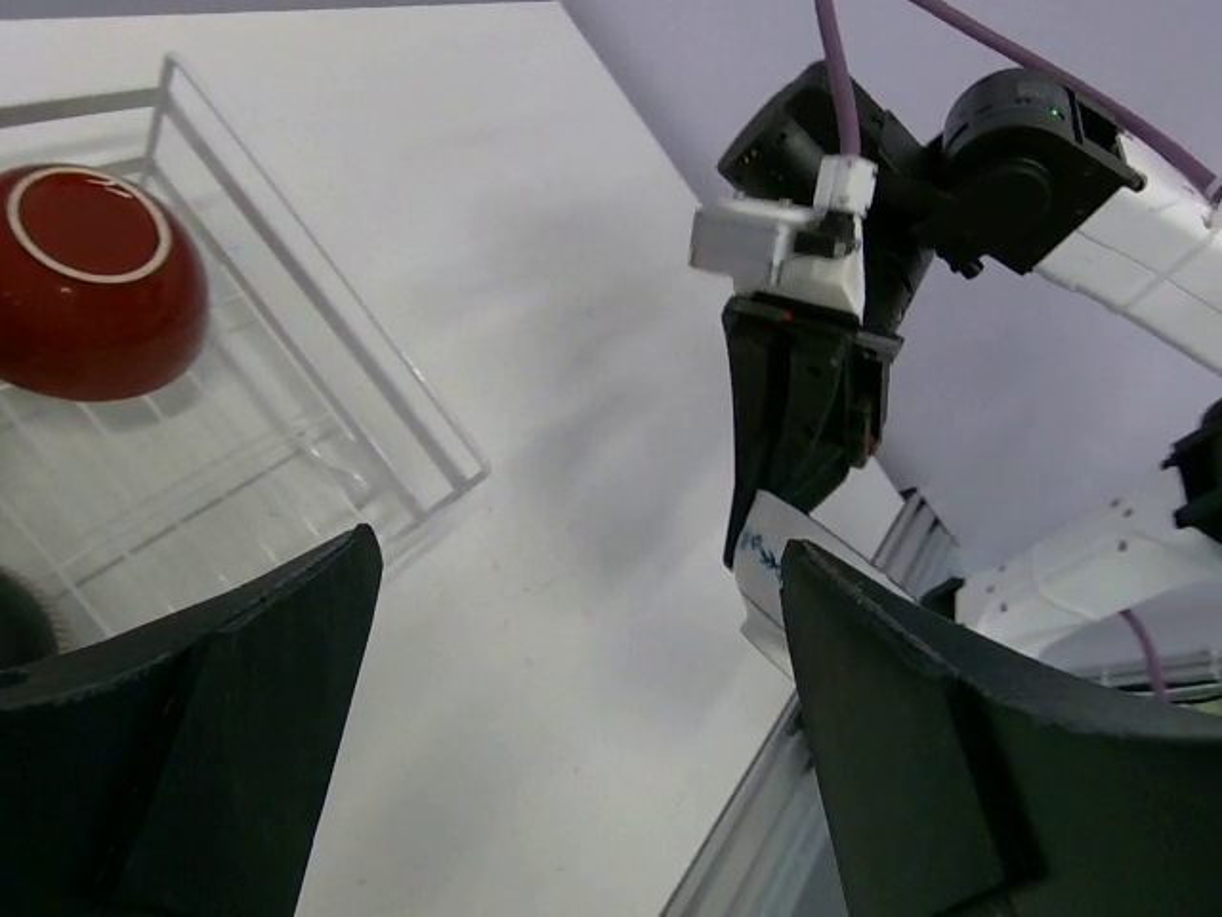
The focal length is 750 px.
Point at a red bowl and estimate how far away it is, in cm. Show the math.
Location: (104, 281)
Edge pixels: (104, 174), (104, 400)
Span in pixels = 400 - 174 = 226 px
True span ~ 10.4 cm
Distance = focal length * true span / span in pixels = 750 * 10.4 / 226 = 34.5 cm
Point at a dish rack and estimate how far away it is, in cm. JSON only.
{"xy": [146, 505], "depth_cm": 39.9}
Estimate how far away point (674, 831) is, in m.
0.524
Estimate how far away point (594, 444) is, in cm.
61.6
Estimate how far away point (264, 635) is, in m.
0.101
